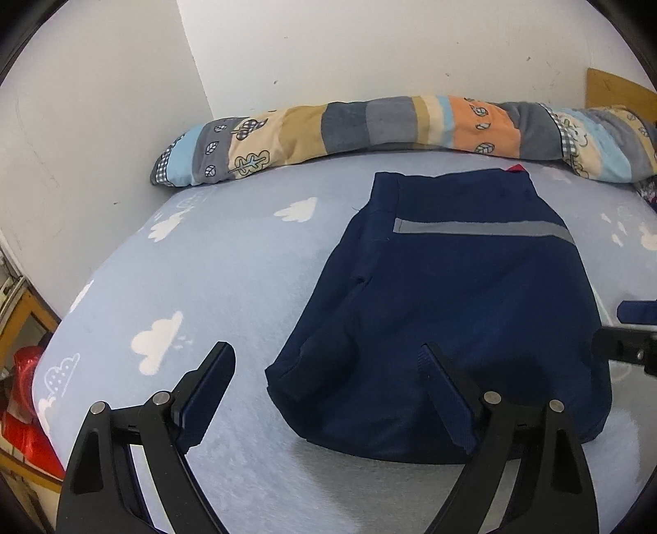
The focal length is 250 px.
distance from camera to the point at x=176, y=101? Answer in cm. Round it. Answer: 73 centimetres
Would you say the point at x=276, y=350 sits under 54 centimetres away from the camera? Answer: yes
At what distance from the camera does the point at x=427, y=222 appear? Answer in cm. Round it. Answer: 22 centimetres
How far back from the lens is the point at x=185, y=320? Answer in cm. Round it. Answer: 27 centimetres
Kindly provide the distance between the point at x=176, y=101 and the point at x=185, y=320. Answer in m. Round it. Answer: 1.02 metres
